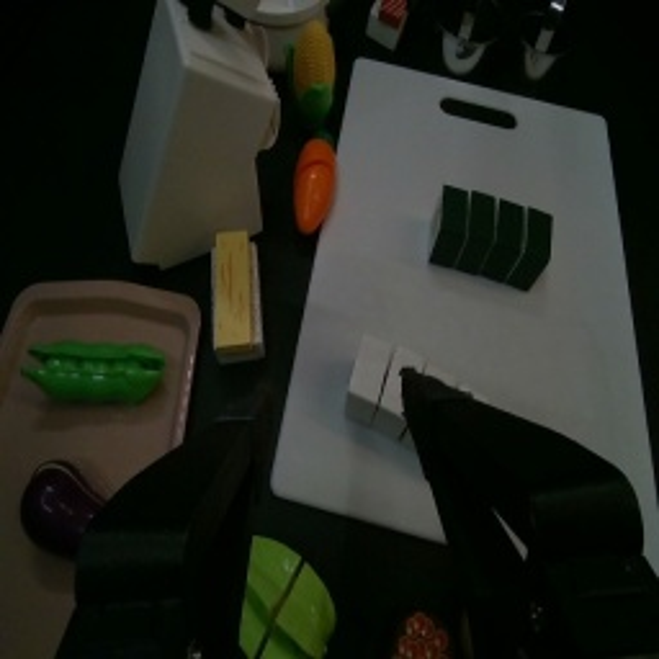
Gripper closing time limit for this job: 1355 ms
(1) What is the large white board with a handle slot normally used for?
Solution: Cutting food on
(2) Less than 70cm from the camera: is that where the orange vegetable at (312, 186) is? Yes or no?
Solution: Yes.
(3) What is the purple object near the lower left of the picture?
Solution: It looks like a toy eggplant.
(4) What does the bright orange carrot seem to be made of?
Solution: Shiny plastic
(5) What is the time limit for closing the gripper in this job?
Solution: The gripper closing time limit is 1355 ms.
